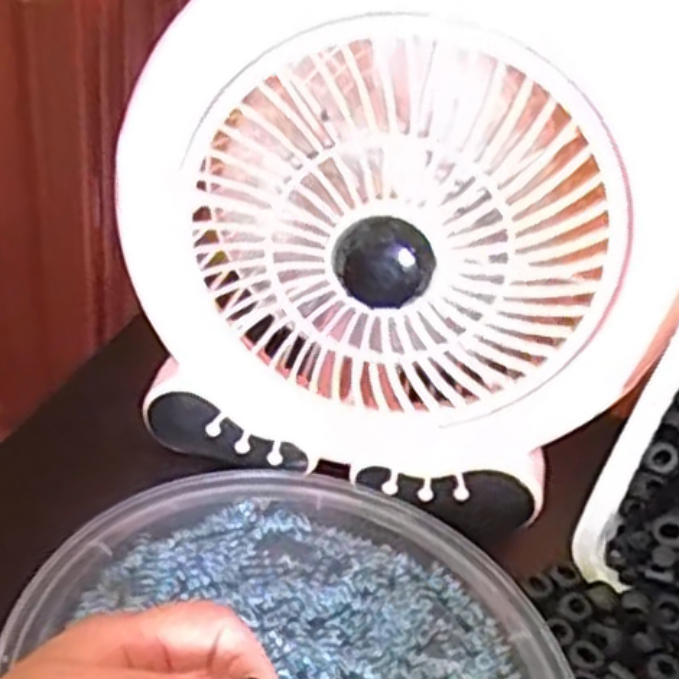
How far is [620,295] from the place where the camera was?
0.411 meters

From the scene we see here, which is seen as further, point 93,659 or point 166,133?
point 166,133

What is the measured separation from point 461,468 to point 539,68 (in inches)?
7.23

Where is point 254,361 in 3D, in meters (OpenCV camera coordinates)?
(-0.041, 0.011, 0.455)

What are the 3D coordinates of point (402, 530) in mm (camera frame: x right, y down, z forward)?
(30, 93, 456)

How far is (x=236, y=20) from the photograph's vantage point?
377 mm

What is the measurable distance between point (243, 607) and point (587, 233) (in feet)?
0.700

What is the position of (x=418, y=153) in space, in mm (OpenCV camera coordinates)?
(29, -71, 384)

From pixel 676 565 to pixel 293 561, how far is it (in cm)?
17.6

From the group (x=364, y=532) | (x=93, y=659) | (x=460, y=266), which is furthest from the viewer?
(x=364, y=532)

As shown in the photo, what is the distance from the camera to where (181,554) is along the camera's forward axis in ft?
1.399

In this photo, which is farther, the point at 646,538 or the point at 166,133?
the point at 646,538

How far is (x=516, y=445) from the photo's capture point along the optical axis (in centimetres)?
45.5

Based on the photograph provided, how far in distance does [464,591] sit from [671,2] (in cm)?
25.0

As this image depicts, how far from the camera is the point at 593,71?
0.373m

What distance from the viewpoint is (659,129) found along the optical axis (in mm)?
379

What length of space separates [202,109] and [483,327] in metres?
0.151

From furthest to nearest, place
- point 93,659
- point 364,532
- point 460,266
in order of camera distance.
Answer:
1. point 364,532
2. point 460,266
3. point 93,659

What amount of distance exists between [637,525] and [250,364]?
20.2 cm

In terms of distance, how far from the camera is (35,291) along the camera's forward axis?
3.343 ft

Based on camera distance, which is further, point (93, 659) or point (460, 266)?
point (460, 266)

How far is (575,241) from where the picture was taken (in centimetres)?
40.0

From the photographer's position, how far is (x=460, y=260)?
15.79 inches
